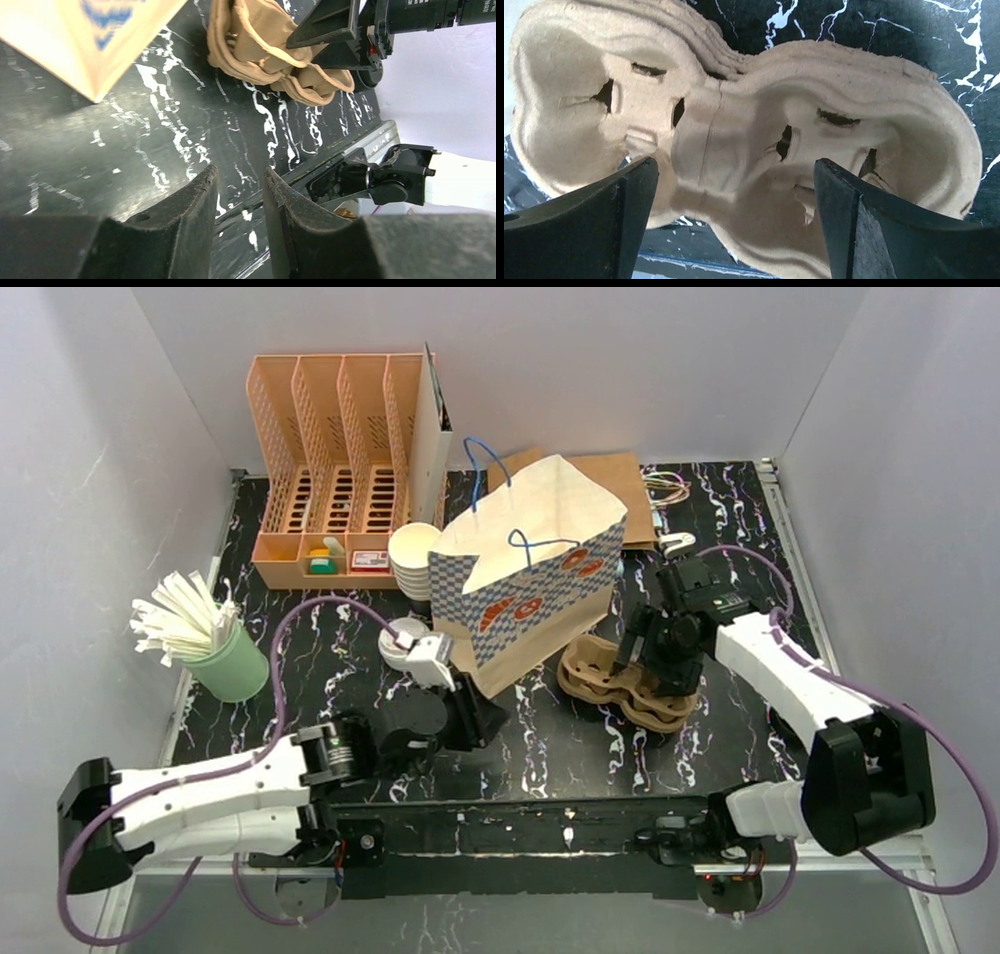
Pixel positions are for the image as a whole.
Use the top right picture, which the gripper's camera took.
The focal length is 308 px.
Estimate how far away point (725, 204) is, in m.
0.151
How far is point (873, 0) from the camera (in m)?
0.154
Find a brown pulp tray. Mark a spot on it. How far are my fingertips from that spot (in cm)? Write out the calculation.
Where the fingertips would meet: pixel (733, 164), depth ~ 14.9 cm
Brown pulp tray: pixel (732, 133), depth ~ 13.6 cm
Ahead = object depth - fingertip depth = 13.6 - 14.9 = -1.3 cm
Right of the fingertips ~ 0.0 cm
Down from the fingertips ~ -1.5 cm
Total distance = sqrt(ahead**2 + right**2 + down**2) = sqrt((-1.3)**2 + 0.0**2 + (-1.5)**2) = 2.0 cm
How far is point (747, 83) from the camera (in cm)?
12.6
